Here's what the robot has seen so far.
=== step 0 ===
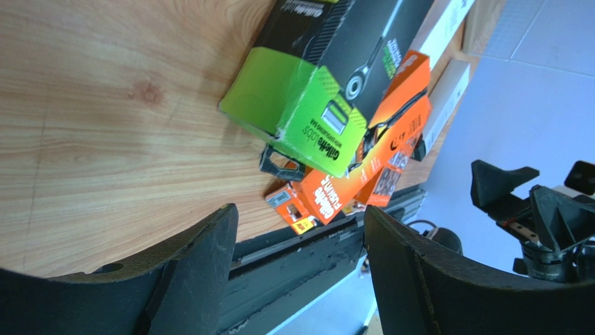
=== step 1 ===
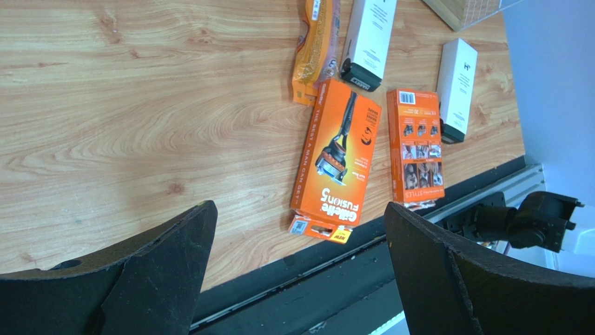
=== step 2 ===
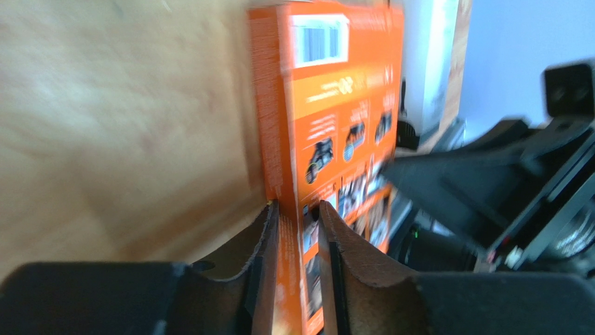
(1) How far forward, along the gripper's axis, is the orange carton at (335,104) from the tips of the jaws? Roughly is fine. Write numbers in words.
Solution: thirty millimetres
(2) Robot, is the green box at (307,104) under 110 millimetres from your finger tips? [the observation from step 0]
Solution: yep
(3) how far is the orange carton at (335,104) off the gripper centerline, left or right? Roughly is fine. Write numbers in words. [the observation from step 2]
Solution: sixteen millimetres right
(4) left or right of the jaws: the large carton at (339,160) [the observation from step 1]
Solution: right
